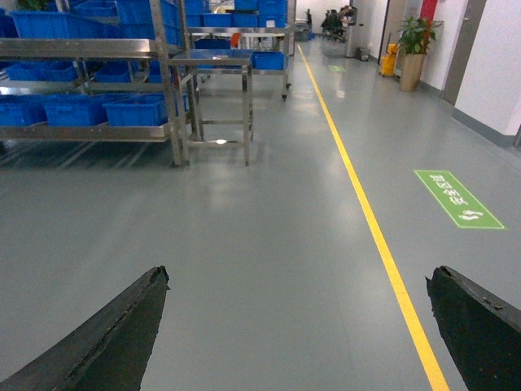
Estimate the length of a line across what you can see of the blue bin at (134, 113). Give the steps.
Real span ≈ 39.7 cm
Edges: (108, 118), (166, 107)
Span in the image = √((166 − 108)² + (118 − 107)²) = 59 px
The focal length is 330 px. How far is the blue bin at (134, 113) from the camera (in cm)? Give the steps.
Depth = focal length × real span ÷ span in the image = 330 × 39.7 ÷ 59 = 222.1 cm
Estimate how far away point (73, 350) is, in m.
0.07
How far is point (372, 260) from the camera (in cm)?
162.3
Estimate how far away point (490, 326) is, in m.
0.08
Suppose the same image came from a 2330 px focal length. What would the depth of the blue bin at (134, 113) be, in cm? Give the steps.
Depth = focal length × real span ÷ span in the image = 2330 × 39.7 ÷ 59 = 1567.8 cm
